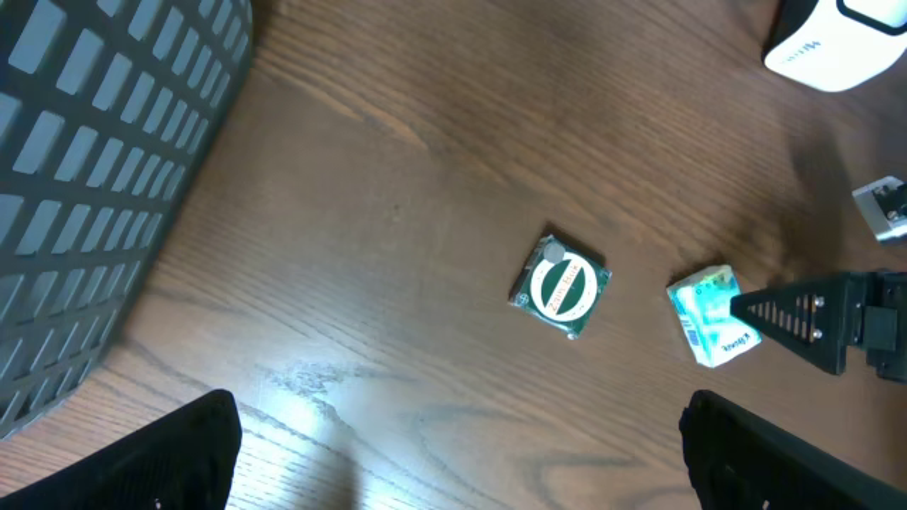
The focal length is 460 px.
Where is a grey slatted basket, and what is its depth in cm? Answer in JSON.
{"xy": [124, 70], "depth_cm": 21.0}
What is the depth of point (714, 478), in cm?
8.2
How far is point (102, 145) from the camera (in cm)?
22.0
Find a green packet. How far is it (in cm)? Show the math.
Pixel: (561, 282)
Edges: (526, 266), (594, 306)
Size in the image = √((594 - 526)² + (306 - 266)²) = 79 px
True size ≈ 6.5 cm
Depth = focal length × true size / size in the image = 460 × 6.5 / 79 = 37.8 cm
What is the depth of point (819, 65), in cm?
40.2
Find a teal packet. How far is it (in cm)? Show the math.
Pixel: (723, 337)
Edges: (696, 274), (731, 357)
Size in the image = √((731 - 696)² + (357 - 274)²) = 90 px
True size ≈ 7.7 cm
Depth = focal length × true size / size in the image = 460 × 7.7 / 90 = 39.4 cm
